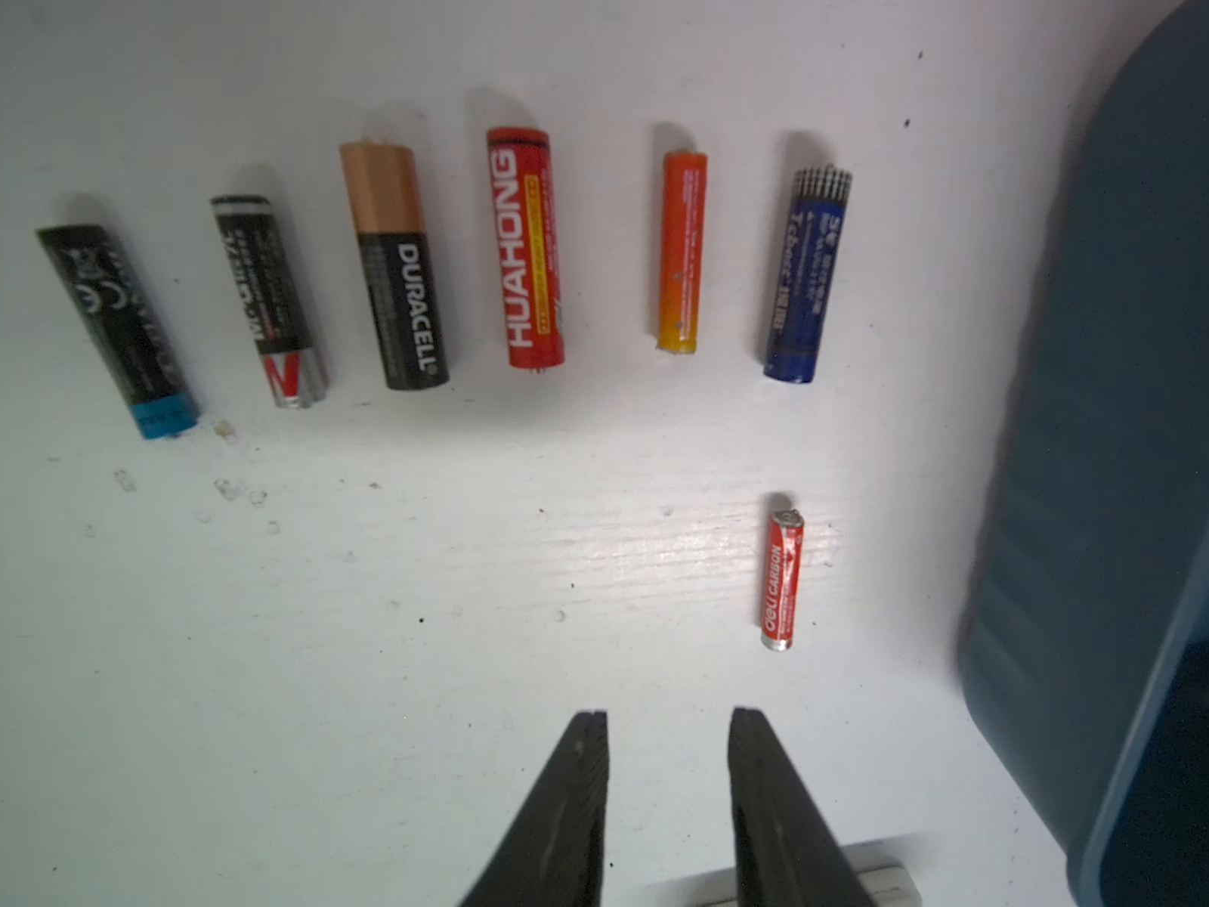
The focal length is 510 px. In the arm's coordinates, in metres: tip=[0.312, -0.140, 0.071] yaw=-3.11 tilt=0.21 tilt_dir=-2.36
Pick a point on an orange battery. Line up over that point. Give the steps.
Orange battery: at (683, 202)
Where the gripper would land: (642, 557)
Error right in the picture ≈ 0.011 m
Error up in the picture ≈ 0.091 m
Picture right, in the arm's axes = (cos(yaw), sin(yaw)) = (cos(-3.11), sin(-3.11)) = (-1.000, -0.032)
Picture up, in the arm's axes = (-sin(yaw), cos(yaw)) = (0.032, -1.000)
Move = error right × picture right + error up × picture up = 0.011 × (-1.000, -0.032) + 0.091 × (0.032, -1.000) = (-0.008, -0.091) m
Goal = tip + move = (0.312, -0.140) + (-0.008, -0.091) = (0.304, -0.231) m
Length of the move = √((-0.008)² + (-0.091)²) = 0.091 m
Lined up already (within 0.02 m)? 0.091 ≥ 0.02, so no
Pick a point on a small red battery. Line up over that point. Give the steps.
Small red battery: at (522, 184)
Where the gripper would land: (642, 557)
Error right in the picture ≈ -0.024 m
Error up in the picture ≈ 0.093 m
Picture right, in the arm's axes = (cos(yaw), sin(yaw)) = (cos(-3.11), sin(-3.11)) = (-1.000, -0.032)
Picture up, in the arm's axes = (-sin(yaw), cos(yaw)) = (0.032, -1.000)
Move = error right × picture right + error up × picture up = -0.024 × (-1.000, -0.032) + 0.093 × (0.032, -1.000) = (0.027, -0.092) m
Goal = tip + move = (0.312, -0.140) + (0.027, -0.092) = (0.339, -0.232) m
Length of the move = √(0.027² + (-0.092)²) = 0.096 m
Lined up already (within 0.02 m)? 0.096 ≥ 0.02, so no
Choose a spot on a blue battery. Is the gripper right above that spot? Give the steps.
Blue battery: at (824, 184)
Where the gripper would land: (642, 557)
Error right in the picture ≈ 0.043 m
Error up in the picture ≈ 0.095 m
Picture right, in the arm's axes = (cos(yaw), sin(yaw)) = (cos(-3.11), sin(-3.11)) = (-1.000, -0.032)
Picture up, in the arm's axes = (-sin(yaw), cos(yaw)) = (0.032, -1.000)
Move = error right × picture right + error up × picture up = 0.043 × (-1.000, -0.032) + 0.095 × (0.032, -1.000) = (-0.040, -0.096) m
Goal = tip + move = (0.312, -0.140) + (-0.040, -0.096) = (0.272, -0.236) m
Length of the move = √((-0.040)² + (-0.096)²) = 0.104 m
Lined up (within 0.02 m)? 0.104 ≥ 0.02, so no
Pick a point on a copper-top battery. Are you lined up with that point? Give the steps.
Copper-top battery: at (381, 177)
Where the gripper would land: (642, 557)
Error right in the picture ≈ -0.052 m
Error up in the picture ≈ 0.094 m
Picture right, in the arm's axes = (cos(yaw), sin(yaw)) = (cos(-3.11), sin(-3.11)) = (-1.000, -0.032)
Picture up, in the arm's axes = (-sin(yaw), cos(yaw)) = (0.032, -1.000)
Move = error right × picture right + error up × picture up = -0.052 × (-1.000, -0.032) + 0.094 × (0.032, -1.000) = (0.055, -0.092) m
Goal = tip + move = (0.312, -0.140) + (0.055, -0.092) = (0.367, -0.232) m
Length of the move = √(0.055² + (-0.092)²) = 0.107 m
Lined up (within 0.02 m)? 0.107 ≥ 0.02, so no
